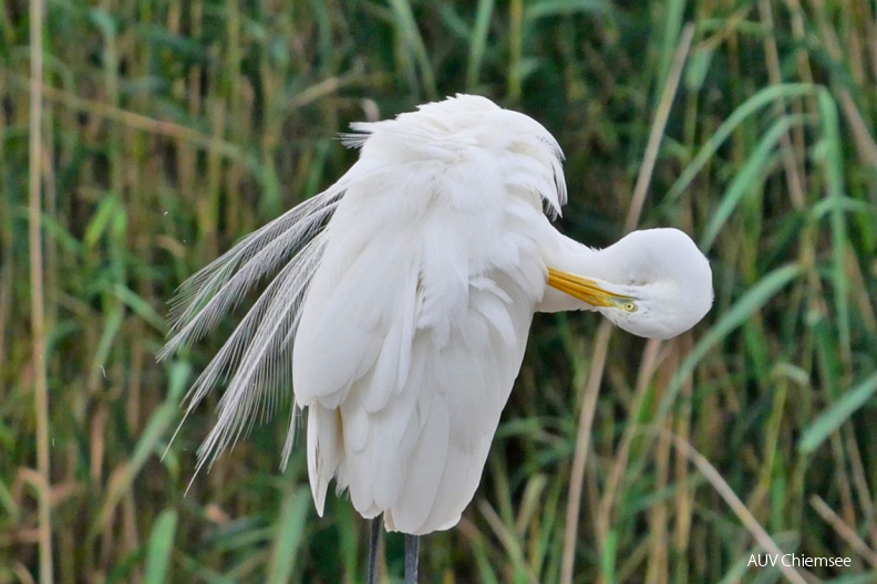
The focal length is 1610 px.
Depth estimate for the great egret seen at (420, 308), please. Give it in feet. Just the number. 6.2
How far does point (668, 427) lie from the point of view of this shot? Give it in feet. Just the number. 7.9
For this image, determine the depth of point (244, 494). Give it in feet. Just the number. 8.4
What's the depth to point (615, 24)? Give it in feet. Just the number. 8.0
